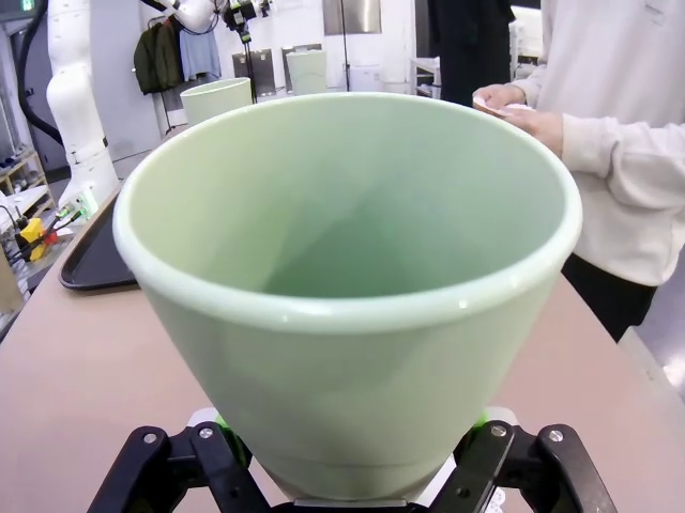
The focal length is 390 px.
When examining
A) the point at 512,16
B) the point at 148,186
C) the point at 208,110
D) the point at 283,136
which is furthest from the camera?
the point at 512,16

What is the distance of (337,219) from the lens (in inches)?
5.07

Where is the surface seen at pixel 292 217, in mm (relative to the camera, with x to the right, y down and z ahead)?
(-17, -16, 125)

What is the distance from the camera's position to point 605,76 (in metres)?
0.383

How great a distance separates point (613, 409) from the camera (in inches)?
8.33

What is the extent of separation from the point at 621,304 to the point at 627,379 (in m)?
0.342

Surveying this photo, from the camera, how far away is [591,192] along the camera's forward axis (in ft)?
1.513

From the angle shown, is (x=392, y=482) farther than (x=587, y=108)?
No

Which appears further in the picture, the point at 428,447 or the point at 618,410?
the point at 618,410

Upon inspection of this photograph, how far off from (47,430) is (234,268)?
0.258 meters

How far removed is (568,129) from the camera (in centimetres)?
39.1

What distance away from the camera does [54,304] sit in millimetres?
350

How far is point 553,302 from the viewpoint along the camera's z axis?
305mm

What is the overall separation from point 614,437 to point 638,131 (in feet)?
1.173

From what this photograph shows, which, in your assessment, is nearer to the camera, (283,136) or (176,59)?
(283,136)

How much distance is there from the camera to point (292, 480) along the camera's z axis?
9.4cm

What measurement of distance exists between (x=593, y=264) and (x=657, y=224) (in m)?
0.119

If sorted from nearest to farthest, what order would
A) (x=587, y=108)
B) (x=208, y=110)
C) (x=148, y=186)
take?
1. (x=148, y=186)
2. (x=208, y=110)
3. (x=587, y=108)

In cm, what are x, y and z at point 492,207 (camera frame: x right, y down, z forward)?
(4.0, -1.6, 9.9)

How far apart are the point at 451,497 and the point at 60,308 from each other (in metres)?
0.426

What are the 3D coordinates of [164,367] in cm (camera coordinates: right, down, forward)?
(-14.1, 7.9, 27.7)

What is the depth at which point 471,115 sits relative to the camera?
0.098 metres

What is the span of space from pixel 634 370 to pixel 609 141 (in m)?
0.276
